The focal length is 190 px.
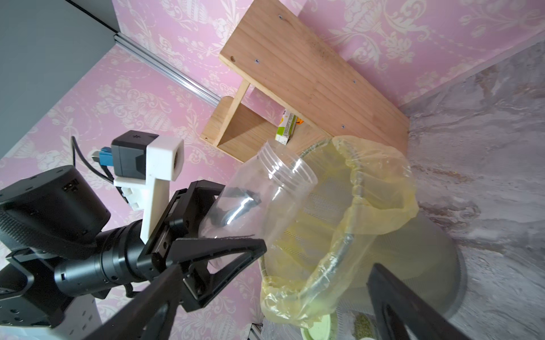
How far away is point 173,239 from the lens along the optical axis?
0.187 metres

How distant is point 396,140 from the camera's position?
1.589 feet

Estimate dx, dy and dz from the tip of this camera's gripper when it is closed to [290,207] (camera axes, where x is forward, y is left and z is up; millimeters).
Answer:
(78, -15, 16)

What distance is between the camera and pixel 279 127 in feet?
2.150

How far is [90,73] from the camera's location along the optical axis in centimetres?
70.6

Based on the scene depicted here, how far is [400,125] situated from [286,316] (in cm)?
50.8

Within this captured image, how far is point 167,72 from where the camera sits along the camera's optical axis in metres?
0.811

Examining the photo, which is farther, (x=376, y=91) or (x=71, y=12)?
(x=71, y=12)

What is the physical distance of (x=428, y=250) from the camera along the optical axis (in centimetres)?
27.4

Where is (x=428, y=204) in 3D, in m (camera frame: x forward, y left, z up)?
(0.395, -0.323, -0.072)

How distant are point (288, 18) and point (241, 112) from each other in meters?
0.384

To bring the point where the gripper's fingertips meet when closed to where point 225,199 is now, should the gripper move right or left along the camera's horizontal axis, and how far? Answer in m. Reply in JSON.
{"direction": "left", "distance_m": 0.047}

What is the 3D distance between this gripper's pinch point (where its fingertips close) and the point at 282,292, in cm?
14.7

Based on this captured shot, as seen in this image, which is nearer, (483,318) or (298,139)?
(483,318)

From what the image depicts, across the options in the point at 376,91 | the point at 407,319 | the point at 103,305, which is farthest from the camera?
the point at 103,305

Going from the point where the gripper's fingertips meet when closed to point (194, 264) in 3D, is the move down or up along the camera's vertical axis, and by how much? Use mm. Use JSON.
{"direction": "down", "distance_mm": 25}

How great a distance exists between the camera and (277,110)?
82.3 centimetres

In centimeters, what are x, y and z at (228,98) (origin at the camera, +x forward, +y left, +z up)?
(73.3, 16.9, 24.7)

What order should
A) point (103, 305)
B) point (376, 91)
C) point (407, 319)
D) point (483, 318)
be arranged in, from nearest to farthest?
point (407, 319) < point (483, 318) < point (376, 91) < point (103, 305)

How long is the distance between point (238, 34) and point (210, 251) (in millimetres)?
338

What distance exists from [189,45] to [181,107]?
0.779ft

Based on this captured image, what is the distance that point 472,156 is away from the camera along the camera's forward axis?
0.365 metres

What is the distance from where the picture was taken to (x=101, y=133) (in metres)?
0.681

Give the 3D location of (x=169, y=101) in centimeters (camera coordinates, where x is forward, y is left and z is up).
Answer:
(81.1, 43.7, 25.9)

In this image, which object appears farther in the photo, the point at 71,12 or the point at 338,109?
the point at 71,12

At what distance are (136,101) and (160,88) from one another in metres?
0.108

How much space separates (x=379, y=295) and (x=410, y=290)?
15mm
